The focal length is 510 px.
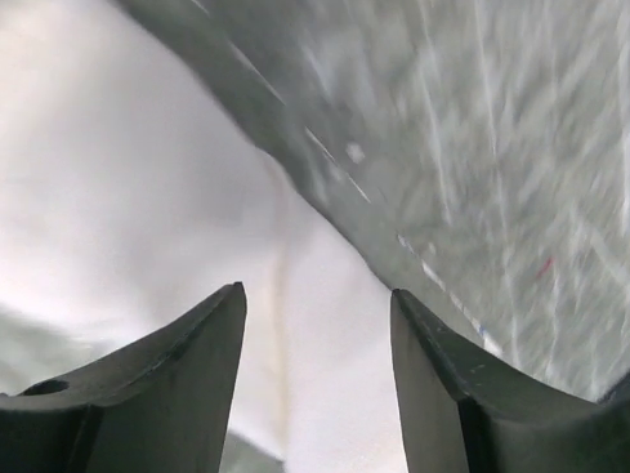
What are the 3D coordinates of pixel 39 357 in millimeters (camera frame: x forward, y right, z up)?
(188, -101, -44)

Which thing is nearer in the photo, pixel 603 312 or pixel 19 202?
pixel 19 202

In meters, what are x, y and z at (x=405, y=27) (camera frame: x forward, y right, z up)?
(0.188, 0.034, 0.079)

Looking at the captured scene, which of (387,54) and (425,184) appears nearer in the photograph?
(387,54)

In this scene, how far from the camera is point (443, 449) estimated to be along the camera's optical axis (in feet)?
0.253

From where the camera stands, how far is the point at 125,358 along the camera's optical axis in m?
0.091

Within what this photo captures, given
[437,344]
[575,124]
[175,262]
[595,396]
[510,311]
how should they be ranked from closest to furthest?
[437,344], [175,262], [575,124], [510,311], [595,396]

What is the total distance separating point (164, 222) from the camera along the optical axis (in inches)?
6.57

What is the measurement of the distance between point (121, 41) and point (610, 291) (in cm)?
28.2

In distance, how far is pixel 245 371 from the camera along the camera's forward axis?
7.65 inches

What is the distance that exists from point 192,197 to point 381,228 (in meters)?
0.085

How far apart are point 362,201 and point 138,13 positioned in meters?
0.106

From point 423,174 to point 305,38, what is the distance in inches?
2.97

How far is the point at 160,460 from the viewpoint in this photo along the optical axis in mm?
84

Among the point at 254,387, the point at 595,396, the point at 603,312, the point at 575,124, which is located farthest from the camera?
the point at 595,396

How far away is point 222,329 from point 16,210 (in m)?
0.071

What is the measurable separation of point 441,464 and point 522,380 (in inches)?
0.74

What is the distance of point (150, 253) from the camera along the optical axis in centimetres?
16.6

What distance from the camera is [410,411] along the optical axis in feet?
0.371

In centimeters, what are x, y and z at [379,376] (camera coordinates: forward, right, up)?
(21.6, 2.8, -6.1)

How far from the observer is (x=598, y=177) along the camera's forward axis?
251mm

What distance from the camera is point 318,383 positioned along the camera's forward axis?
0.204m

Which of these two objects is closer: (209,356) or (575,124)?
(209,356)
